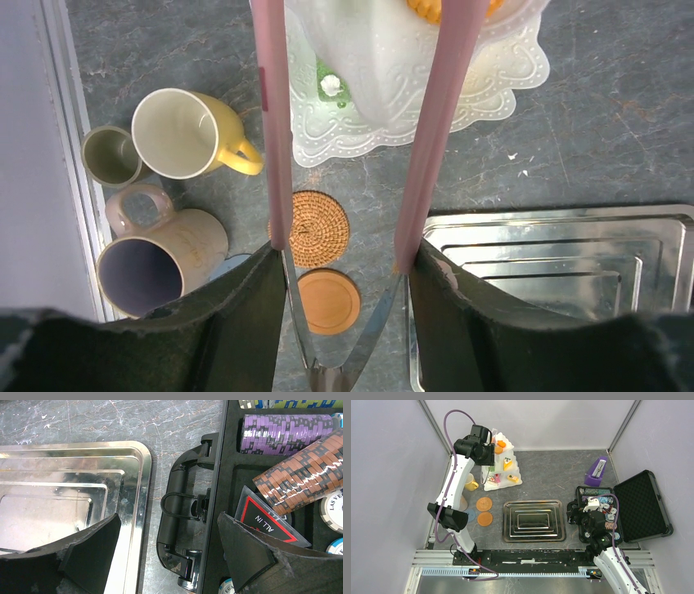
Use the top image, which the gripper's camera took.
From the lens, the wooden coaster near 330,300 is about 448 mm away.
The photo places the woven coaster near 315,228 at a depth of 431 mm.
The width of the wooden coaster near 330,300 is 75 mm.
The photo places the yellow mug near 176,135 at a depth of 362 mm.
